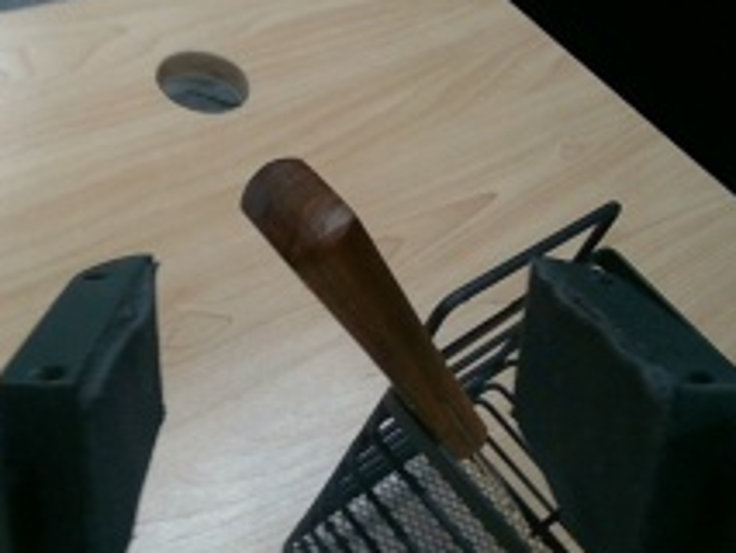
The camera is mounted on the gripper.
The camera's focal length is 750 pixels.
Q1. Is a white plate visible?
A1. nope

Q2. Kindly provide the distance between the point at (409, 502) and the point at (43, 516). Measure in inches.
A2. 8.5 in

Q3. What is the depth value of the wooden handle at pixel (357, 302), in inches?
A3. 4.2 in

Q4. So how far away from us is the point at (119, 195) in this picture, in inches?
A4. 13.1 in

